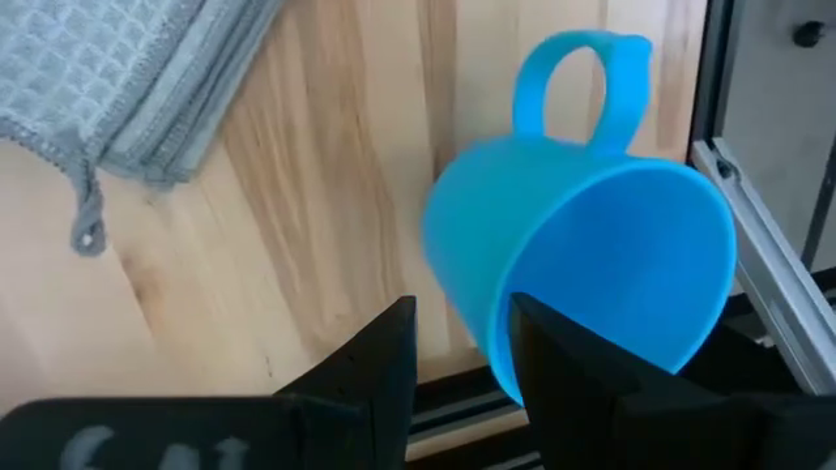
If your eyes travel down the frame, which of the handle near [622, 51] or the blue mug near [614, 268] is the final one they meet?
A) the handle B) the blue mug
B) the blue mug
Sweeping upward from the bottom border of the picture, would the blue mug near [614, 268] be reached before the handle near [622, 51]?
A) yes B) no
A) yes
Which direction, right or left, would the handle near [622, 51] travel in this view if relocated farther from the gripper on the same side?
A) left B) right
B) right
